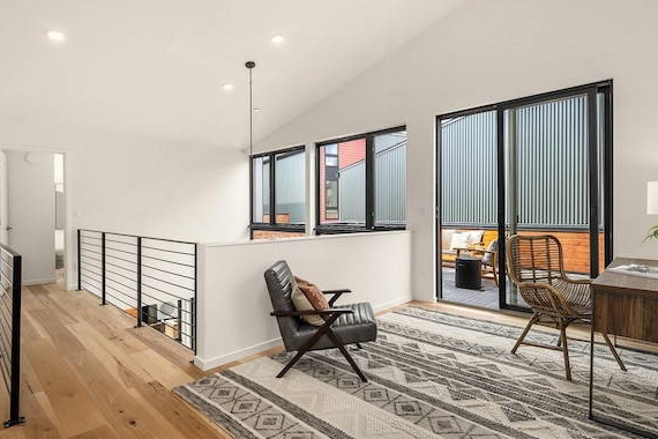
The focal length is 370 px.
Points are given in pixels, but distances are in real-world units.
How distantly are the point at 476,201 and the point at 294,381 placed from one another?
395 centimetres

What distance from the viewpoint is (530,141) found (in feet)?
13.9

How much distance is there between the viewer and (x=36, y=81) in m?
4.26

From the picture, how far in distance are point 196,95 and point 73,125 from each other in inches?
76.1

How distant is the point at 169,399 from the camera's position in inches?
91.0

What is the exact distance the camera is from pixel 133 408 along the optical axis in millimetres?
2194

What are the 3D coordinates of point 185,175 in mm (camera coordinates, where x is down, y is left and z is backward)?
(-809, 2625, -6715)

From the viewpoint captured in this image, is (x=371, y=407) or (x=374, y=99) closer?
(x=371, y=407)

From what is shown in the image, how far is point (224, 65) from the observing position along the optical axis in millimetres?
4663

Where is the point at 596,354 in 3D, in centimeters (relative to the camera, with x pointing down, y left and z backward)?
(113, -223, -317)

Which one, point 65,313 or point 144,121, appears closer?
point 65,313

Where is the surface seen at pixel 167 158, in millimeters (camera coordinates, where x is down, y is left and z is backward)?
(-1065, 2836, -6469)

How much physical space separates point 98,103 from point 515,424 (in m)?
5.71

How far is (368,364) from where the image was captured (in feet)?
9.38

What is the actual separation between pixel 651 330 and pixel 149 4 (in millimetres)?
4519

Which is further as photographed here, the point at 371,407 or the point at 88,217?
the point at 88,217

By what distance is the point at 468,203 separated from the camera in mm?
5536

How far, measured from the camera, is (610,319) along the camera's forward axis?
2060 mm

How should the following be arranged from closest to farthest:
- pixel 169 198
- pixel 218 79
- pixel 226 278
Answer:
pixel 226 278
pixel 218 79
pixel 169 198

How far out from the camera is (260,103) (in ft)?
19.2

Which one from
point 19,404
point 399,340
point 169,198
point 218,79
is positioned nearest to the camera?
point 19,404

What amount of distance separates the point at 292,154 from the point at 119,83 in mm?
3105

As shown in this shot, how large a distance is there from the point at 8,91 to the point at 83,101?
0.76m
